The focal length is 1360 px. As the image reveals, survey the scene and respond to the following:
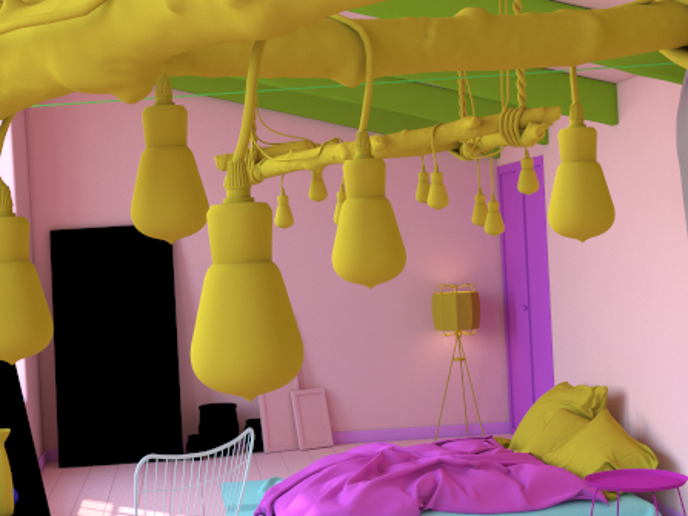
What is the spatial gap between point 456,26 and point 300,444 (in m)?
11.1

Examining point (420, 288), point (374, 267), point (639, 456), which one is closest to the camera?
point (374, 267)

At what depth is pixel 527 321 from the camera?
12426 millimetres

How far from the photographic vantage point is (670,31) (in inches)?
83.7

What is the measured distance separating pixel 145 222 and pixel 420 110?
970 cm

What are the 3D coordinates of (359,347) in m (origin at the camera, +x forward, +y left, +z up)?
(13.14, -0.14, -0.86)

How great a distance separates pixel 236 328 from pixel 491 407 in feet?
40.3

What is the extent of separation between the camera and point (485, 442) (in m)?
10.2

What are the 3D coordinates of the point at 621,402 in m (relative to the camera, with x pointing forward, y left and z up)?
(9.89, -1.97, -1.03)

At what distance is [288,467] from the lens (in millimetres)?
11874

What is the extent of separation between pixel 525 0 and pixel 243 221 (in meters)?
6.53

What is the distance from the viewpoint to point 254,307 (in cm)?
118

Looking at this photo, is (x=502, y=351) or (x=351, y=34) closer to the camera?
(x=351, y=34)

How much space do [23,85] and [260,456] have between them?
1134cm

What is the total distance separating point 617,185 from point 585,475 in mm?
2075

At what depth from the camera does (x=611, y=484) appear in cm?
819

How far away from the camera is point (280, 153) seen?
23.9 feet

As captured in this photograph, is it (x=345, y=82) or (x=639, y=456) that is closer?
(x=345, y=82)

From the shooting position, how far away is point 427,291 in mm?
13214

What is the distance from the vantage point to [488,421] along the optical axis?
523 inches

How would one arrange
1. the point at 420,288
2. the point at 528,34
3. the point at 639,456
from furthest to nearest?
the point at 420,288 → the point at 639,456 → the point at 528,34

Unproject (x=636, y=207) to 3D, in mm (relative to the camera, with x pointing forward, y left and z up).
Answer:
(9330, -1958, 340)

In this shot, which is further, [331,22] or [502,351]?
[502,351]
